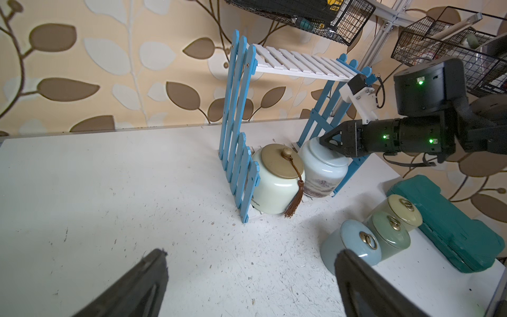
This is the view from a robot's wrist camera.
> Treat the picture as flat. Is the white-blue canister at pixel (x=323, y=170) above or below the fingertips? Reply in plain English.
In the picture, the white-blue canister at pixel (x=323, y=170) is above the fingertips.
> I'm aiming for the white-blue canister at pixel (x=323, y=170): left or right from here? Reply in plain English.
To center on the white-blue canister at pixel (x=323, y=170), the arm must translate right.
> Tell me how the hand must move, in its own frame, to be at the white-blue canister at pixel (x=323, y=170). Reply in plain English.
In the end effector's own frame, reaching the white-blue canister at pixel (x=323, y=170) takes a move of 6.3 in right, 4.6 in down and 11.1 in forward.
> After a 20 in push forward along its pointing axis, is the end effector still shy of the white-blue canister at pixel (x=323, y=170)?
No
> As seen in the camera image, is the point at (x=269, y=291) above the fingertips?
No.
